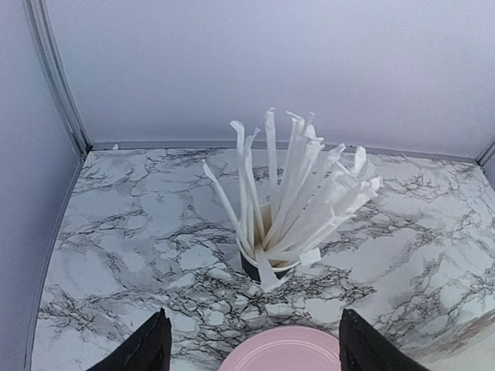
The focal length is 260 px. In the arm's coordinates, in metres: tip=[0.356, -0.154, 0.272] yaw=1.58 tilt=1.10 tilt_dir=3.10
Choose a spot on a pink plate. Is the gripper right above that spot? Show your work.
Pink plate: pixel (291, 348)
Where the gripper would land: (235, 354)
Gap right in the image ≈ 0.075 m
Gap up in the image ≈ 0.008 m
Image right, in the arm's axes = (cos(yaw), sin(yaw)) = (cos(1.58), sin(1.58)) = (-0.009, 1.000)
Image up, in the arm's axes = (-sin(yaw), cos(yaw)) = (-1.000, -0.009)
Move = gap right · image right + gap up · image up = 0.075 · (-0.009, 1.000) + 0.008 · (-1.000, -0.009) = (-0.009, 0.075) m
New position = tip + move = (0.356, -0.154) + (-0.009, 0.075) = (0.347, -0.079) m
Distance to move = √((-0.009)² + 0.075²) = 0.076 m
Lined up (within 0.02 m)? 0.076 ≥ 0.02, so no
